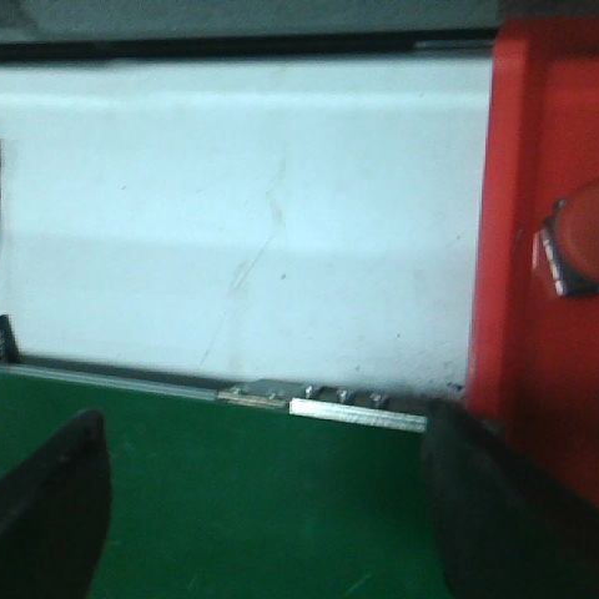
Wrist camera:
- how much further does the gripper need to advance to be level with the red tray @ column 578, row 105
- The remaining forward travel before the fingers are even with the red tray @ column 578, row 105 is 0.199 m.
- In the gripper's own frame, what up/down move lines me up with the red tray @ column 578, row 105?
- The TCP, moving up or down in the end effector's frame to center on the red tray @ column 578, row 105, needs to go 0.048 m up.
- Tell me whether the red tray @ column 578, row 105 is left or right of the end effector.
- Horizontally, the red tray @ column 578, row 105 is offset from the gripper to the right.
